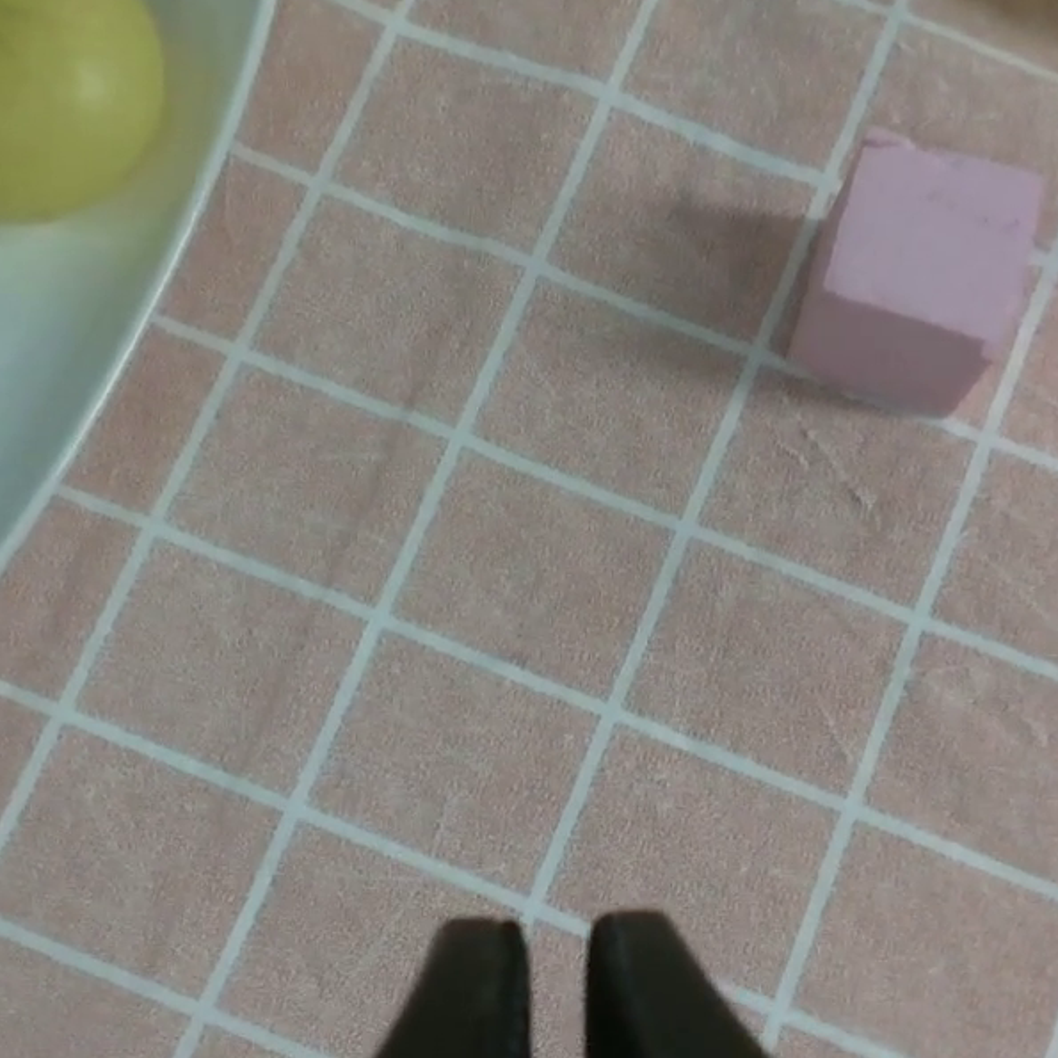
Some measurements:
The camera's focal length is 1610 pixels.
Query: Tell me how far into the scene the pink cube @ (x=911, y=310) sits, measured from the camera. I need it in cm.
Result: Around 28.8 cm
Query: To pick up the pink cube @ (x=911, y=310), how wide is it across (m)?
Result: Around 0.037 m
